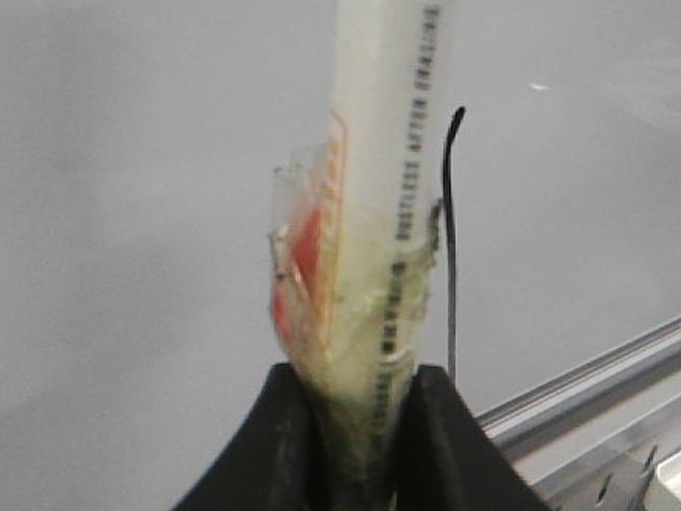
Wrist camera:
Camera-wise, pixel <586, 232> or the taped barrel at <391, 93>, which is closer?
The taped barrel at <391, 93>.
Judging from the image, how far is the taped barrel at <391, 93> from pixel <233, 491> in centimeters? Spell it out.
Four centimetres.
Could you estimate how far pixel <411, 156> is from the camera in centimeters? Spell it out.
Seven centimetres.
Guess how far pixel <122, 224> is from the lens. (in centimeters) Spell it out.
Fifteen centimetres.
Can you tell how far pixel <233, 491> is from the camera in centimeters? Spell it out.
Eight centimetres.
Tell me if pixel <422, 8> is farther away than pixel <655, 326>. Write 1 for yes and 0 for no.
0
